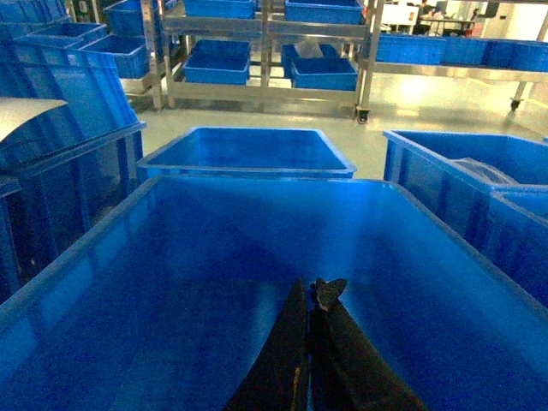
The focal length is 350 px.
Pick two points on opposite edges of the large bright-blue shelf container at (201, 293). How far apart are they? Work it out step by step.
Real size ~ 31.7 cm
Edges: (16, 293), (526, 293)
Size in the image = 526 - 16 = 510 px
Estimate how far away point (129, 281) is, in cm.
33.7
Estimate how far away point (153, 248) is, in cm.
40.8
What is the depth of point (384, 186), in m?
0.45
